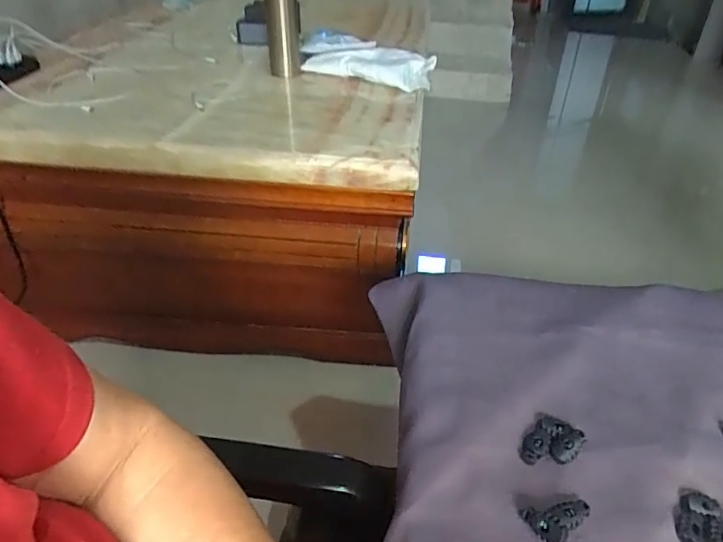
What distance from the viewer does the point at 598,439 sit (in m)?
0.375

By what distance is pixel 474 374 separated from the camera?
16.80 inches

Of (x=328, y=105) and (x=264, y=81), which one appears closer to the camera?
(x=328, y=105)

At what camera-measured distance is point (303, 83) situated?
1330 millimetres

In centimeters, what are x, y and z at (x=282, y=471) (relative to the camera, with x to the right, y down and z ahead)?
(-5.7, 14.7, 38.8)

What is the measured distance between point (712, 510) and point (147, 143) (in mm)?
920

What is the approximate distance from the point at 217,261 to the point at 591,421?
81.1cm

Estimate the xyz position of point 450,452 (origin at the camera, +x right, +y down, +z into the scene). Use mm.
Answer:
(65, 131, 371)

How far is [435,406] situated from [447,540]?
108 millimetres

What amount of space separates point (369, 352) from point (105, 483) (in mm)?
870

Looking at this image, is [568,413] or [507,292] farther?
[507,292]

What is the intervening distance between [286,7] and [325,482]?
1053 mm

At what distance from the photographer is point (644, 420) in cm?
38.5

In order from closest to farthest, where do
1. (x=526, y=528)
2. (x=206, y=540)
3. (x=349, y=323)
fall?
1. (x=206, y=540)
2. (x=526, y=528)
3. (x=349, y=323)

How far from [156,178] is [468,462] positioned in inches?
31.01

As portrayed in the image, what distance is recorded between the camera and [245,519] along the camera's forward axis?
28.2 cm

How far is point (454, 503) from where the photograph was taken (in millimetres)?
338

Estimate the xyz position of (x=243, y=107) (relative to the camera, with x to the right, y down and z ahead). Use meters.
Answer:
(-0.233, -0.326, 1.102)

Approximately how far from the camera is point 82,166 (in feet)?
3.181

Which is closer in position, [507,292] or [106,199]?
[507,292]

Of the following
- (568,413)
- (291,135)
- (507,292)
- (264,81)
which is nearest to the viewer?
(568,413)

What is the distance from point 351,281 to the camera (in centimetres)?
102.0

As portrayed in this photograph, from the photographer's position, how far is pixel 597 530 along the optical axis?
31.9cm
